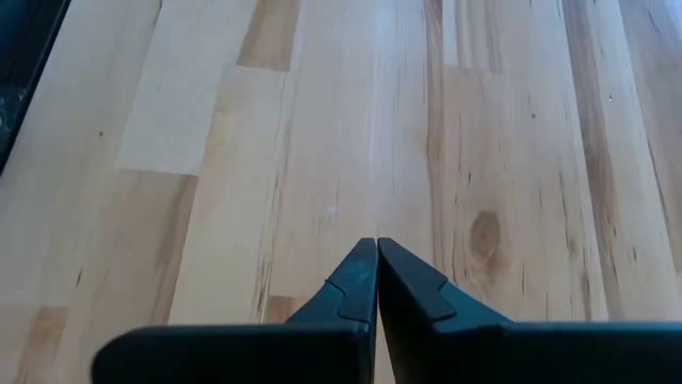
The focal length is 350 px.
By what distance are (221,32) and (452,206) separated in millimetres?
170

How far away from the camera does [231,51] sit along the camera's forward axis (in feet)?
0.67

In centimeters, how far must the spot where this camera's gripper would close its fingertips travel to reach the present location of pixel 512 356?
7.4

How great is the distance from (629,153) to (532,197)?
76mm

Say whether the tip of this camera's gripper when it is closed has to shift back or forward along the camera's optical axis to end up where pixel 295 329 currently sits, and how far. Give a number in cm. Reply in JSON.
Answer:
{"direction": "back", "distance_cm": 7.4}

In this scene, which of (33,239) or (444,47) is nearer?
(33,239)

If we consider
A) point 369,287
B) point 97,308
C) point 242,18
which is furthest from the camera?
point 242,18

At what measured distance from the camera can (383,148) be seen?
0.20 m

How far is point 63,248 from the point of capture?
6.39 inches

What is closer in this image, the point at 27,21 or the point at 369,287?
the point at 369,287

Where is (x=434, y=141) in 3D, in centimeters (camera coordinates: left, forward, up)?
(-5.0, 20.0, 3.0)

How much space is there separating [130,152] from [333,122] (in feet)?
0.35

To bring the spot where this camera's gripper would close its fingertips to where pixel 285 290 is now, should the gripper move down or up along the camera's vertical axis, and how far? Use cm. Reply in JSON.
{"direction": "down", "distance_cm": 2.9}

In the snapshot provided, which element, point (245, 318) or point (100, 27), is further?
point (100, 27)

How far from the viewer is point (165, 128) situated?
0.608ft

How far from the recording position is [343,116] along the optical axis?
0.652ft

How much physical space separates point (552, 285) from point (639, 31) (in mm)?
199

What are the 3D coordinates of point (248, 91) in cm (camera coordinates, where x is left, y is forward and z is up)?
(5.6, 19.7, 5.8)

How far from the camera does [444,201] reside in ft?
0.62

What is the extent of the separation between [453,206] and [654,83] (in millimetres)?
173

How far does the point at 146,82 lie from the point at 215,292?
0.12m

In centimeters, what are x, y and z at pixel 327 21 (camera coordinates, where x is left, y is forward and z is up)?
(1.3, 21.8, 10.8)

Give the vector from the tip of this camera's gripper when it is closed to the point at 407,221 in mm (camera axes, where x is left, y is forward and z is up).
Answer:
(-21, 75, 3)

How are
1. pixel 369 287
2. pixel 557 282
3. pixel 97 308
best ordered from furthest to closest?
pixel 557 282 → pixel 97 308 → pixel 369 287

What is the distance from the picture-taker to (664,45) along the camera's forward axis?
0.24 m

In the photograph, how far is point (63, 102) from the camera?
0.602 feet

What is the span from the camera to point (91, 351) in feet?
0.50
